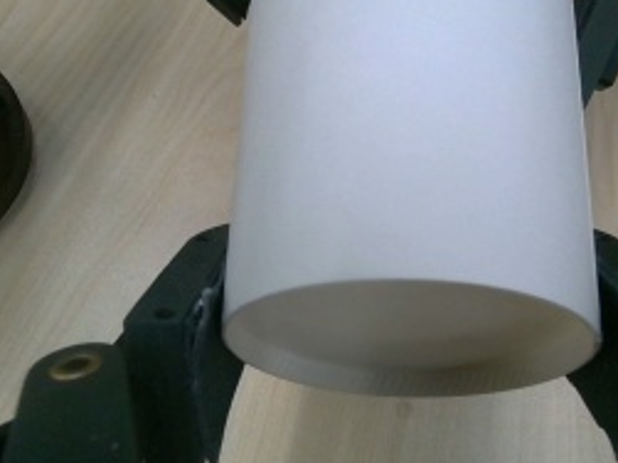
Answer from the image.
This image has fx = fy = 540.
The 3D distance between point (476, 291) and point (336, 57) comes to 3 cm.
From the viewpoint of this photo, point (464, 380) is 9 cm away.
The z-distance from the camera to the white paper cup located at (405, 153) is 6 cm.
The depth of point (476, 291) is 6 cm.
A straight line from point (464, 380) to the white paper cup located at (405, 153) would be 5 cm long.
